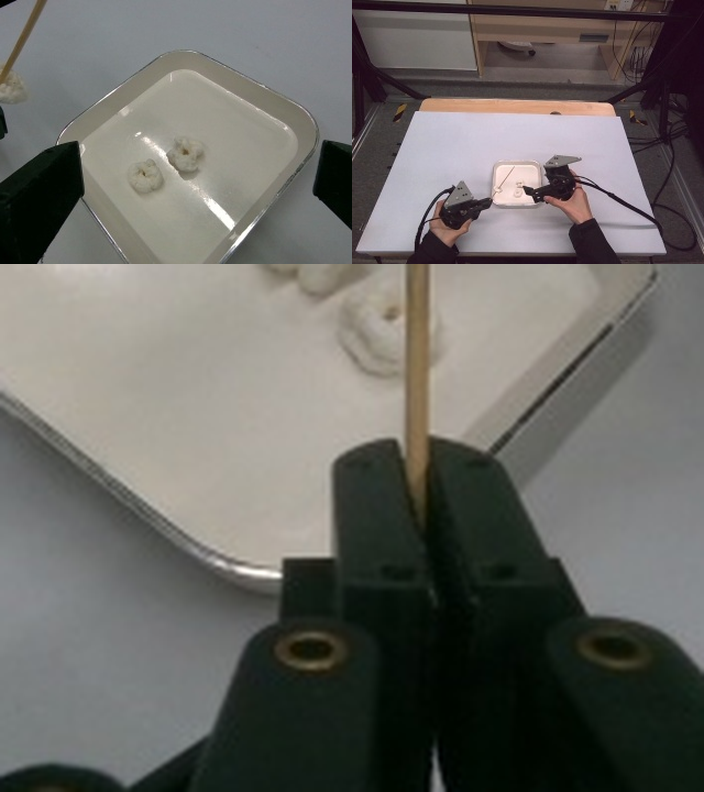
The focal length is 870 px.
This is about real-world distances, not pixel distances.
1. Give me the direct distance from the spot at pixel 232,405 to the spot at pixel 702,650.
~105 mm
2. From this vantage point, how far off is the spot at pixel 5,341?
~187 mm
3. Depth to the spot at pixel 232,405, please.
~184 mm
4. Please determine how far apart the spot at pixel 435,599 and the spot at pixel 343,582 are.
~11 mm
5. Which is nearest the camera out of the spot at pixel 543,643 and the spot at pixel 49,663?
the spot at pixel 543,643
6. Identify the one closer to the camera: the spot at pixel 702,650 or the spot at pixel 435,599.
the spot at pixel 435,599
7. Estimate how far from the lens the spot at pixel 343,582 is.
~77 mm
